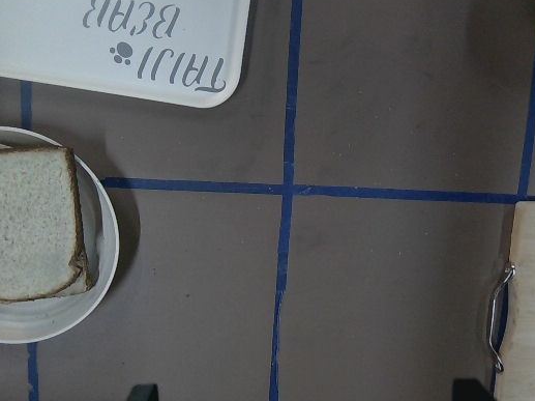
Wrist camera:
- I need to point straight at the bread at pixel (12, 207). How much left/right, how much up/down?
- 9.4 inches left and 1.7 inches up should do it.
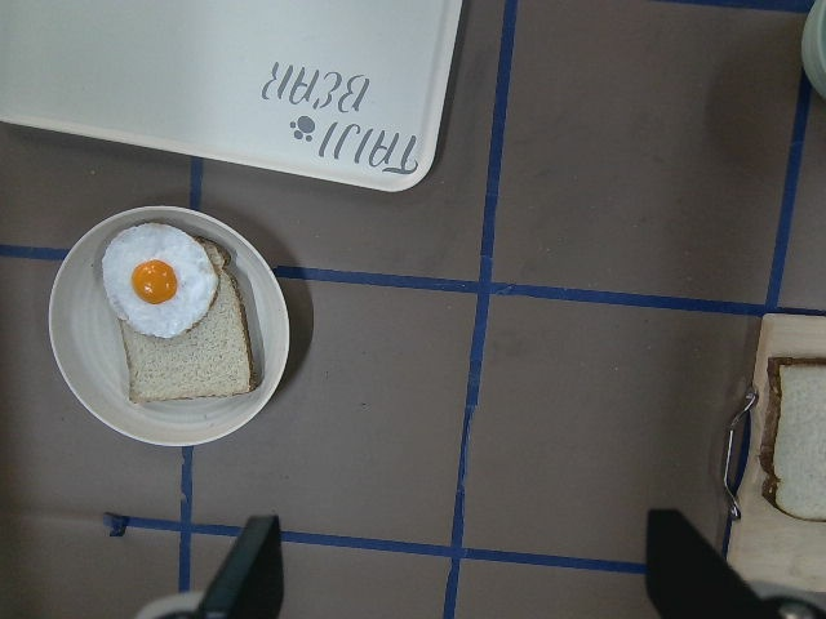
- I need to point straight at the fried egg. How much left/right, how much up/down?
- 8.5 inches left and 2.3 inches up should do it.
